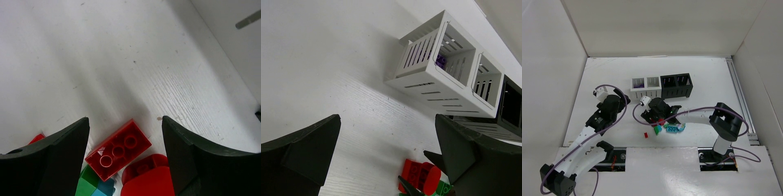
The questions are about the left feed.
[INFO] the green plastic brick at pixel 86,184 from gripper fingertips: 8cm
